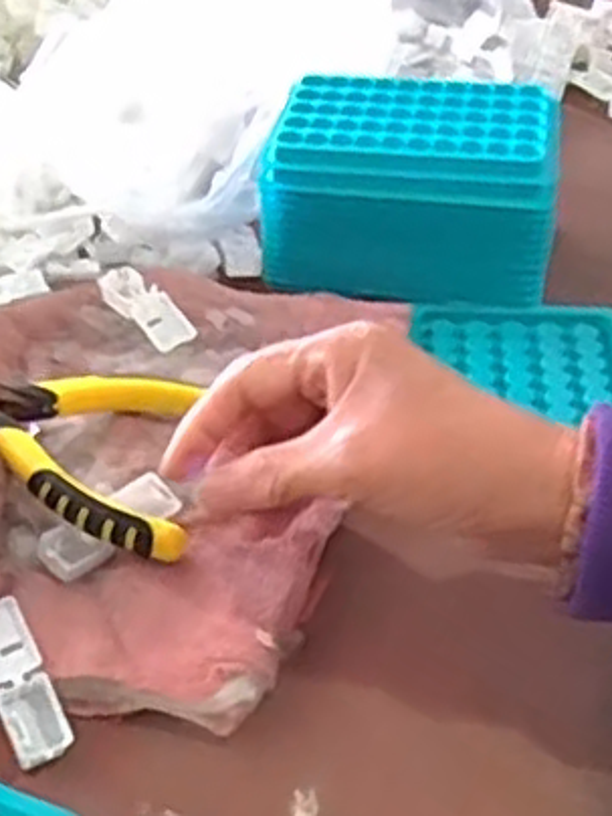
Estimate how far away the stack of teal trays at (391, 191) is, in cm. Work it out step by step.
Opposite edges: (258, 191), (557, 191)
True span ≈ 14.3 cm
Apparent span = 557 − 258 = 299 px
Focal length ≈ 1190 px
Distance from the camera = focal length × true span ÷ apparent span = 1190 × 14.3 ÷ 299 = 56.9 cm
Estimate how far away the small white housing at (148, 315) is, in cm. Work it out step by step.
Opposite edges: (107, 270), (188, 343)
True span ≈ 5.1 cm
Apparent span = √((188 − 107)² + (343 − 270)²) = 109 px
Distance from the camera = focal length × true span ÷ apparent span = 1190 × 5.1 ÷ 109 = 55.7 cm
